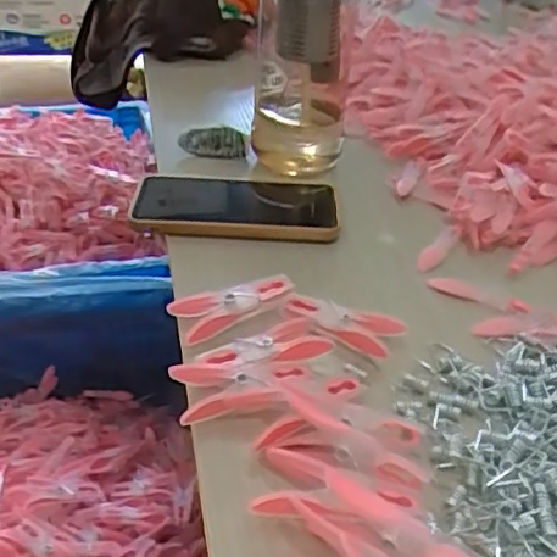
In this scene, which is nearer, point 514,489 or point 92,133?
point 514,489

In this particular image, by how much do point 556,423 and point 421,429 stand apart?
0.238ft

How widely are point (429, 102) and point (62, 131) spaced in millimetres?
863

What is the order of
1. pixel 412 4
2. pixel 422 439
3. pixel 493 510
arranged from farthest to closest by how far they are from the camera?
pixel 412 4, pixel 422 439, pixel 493 510

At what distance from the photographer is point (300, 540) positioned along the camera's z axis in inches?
12.15

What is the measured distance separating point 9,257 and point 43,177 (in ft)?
0.502

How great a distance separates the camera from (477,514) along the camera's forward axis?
0.315 m

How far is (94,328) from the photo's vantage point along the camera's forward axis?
998 millimetres

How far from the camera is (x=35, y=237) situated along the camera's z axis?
43.27 inches

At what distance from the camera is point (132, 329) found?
1010 mm

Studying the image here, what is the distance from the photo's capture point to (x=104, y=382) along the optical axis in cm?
105.7

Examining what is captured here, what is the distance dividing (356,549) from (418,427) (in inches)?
3.31

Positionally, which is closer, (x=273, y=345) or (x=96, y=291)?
(x=273, y=345)

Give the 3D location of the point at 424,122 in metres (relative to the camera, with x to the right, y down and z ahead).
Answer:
(0.140, -0.150, 0.652)

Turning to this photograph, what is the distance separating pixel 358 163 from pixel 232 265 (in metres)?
0.187

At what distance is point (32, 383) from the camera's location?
1031mm

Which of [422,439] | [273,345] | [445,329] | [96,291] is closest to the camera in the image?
[422,439]

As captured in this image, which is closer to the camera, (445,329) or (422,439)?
(422,439)

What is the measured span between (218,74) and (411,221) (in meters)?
0.352

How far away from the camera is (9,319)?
0.962 metres

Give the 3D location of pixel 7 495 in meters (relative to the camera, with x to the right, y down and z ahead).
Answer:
(-0.300, 0.240, 0.765)

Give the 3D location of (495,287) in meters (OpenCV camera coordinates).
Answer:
(0.154, 0.006, 0.479)

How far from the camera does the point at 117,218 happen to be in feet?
3.733
